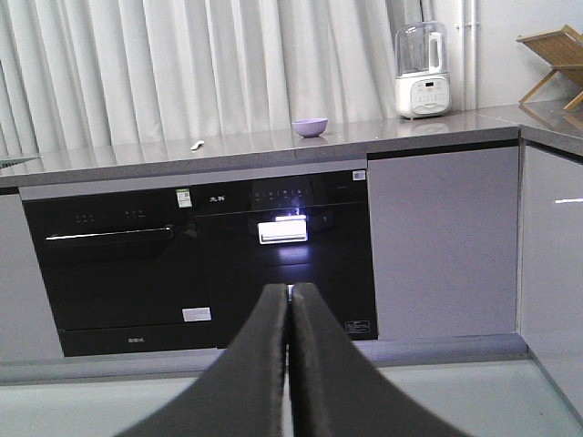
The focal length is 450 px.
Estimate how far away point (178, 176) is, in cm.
146.8
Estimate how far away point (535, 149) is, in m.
1.292
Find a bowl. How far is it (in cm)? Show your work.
Position in the image: (308, 127)
Edges: (293, 127), (325, 127)
Span in pixels = 325 − 293 = 32 px
True span ≈ 11.8 cm
Distance from the camera = focal length × true span ÷ span in pixels = 450 × 11.8 ÷ 32 = 165.9 cm
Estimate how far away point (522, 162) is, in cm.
137.9
